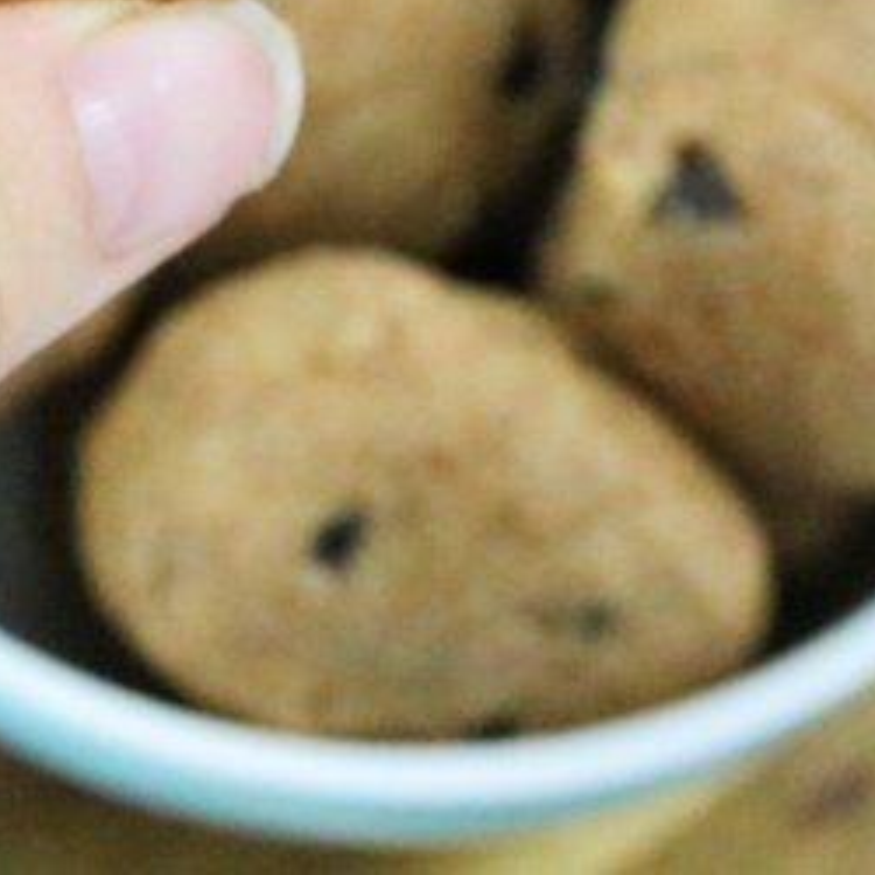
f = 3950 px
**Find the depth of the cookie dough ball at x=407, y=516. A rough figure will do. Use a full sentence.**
The cookie dough ball at x=407, y=516 sits 30 cm from the camera.

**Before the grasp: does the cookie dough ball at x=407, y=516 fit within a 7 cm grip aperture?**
Yep.

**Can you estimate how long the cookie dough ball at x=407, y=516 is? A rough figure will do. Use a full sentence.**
The physical length of the cookie dough ball at x=407, y=516 comes to roughly 5 cm.

